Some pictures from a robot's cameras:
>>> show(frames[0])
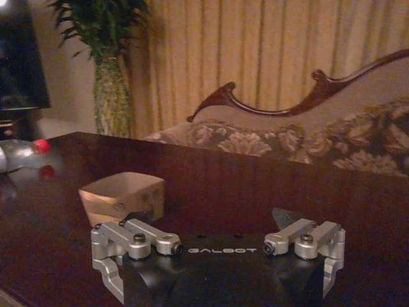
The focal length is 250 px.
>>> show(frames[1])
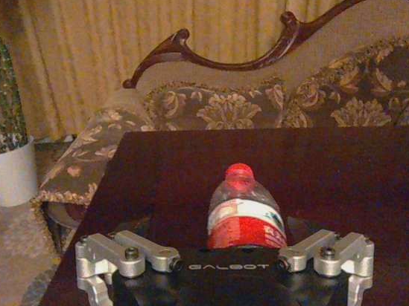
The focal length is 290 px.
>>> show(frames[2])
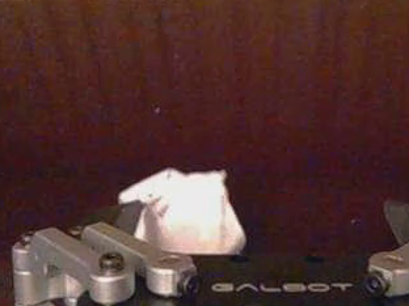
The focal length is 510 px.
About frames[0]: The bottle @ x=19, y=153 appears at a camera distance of 0.51 metres.
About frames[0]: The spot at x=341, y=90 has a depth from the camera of 1.46 metres.
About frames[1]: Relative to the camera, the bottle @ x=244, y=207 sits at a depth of 0.25 metres.
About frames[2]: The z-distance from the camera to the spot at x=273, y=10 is 0.46 metres.
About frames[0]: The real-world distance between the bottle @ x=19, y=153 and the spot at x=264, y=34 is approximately 2.01 metres.
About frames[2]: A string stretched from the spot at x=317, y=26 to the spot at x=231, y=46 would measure 0.08 metres.
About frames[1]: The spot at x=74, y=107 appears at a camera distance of 2.22 metres.
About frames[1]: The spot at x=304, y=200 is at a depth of 0.35 metres.
